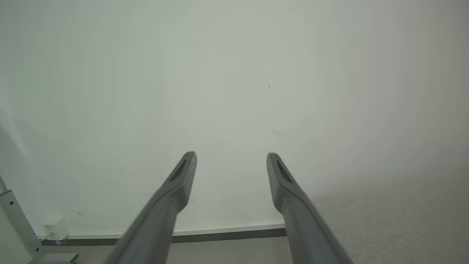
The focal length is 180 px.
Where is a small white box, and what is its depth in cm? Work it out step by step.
Position in the image: (55, 229)
Endpoints: (53, 216), (58, 240)
Span in the image = √((58 - 53)² + (240 - 216)²) = 25 px
True span ≈ 11.2 cm
Distance from the camera = focal length × true span / span in the image = 180 × 11.2 / 25 = 80.6 cm
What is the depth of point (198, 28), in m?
0.534
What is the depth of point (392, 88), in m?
0.538
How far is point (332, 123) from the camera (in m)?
0.590
